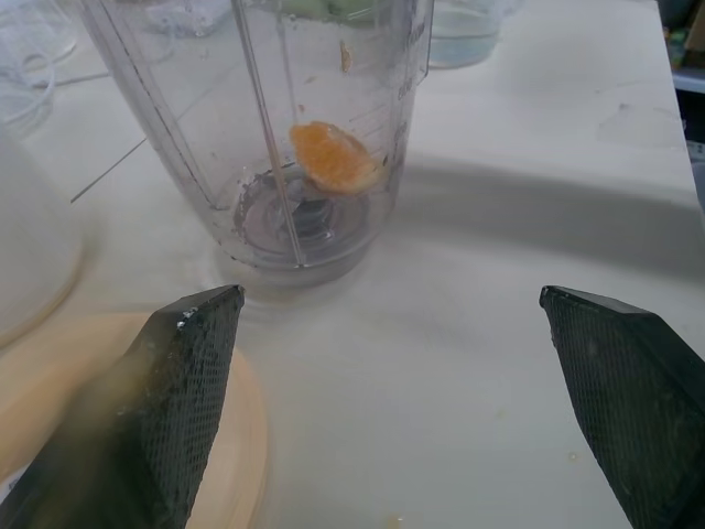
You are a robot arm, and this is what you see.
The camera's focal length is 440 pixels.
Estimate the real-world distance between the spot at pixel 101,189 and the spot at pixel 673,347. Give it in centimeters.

Just about 32.6cm.

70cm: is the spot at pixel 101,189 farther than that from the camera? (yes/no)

no

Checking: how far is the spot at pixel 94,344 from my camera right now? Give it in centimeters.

It's about 19.4cm away.

